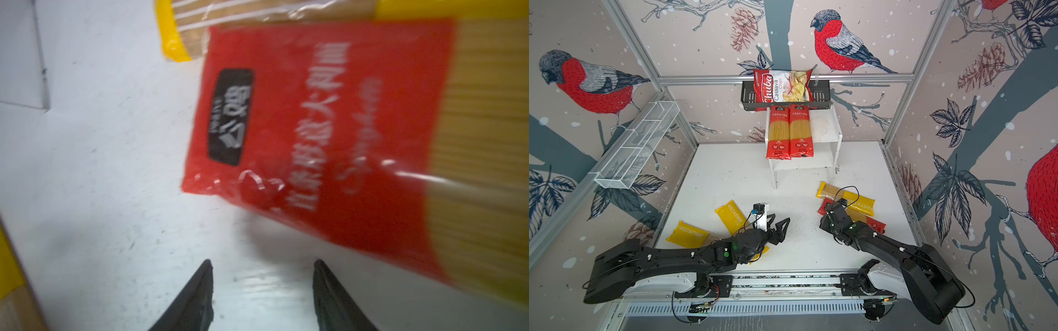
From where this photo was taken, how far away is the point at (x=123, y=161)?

It's roughly 162 millimeters from the lens.

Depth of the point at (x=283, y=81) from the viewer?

Roughly 75 millimeters from the viewpoint.

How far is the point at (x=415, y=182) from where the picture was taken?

Maybe 59 millimeters.

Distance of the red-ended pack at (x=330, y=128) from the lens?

Around 68 millimeters.

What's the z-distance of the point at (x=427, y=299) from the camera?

80 millimeters, roughly.

